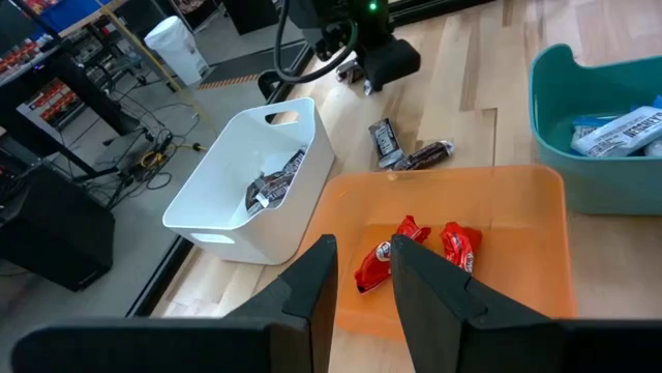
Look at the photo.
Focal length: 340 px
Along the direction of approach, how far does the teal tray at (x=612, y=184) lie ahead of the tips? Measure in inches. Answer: roughly 4 in
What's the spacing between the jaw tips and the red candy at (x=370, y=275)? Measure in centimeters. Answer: roughly 18 cm
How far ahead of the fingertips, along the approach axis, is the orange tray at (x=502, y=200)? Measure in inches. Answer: roughly 6 in
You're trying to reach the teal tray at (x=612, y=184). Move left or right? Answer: right
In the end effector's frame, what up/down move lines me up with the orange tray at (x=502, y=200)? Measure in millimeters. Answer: down by 43 mm
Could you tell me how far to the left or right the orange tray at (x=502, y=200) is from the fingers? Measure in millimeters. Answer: right by 123 mm
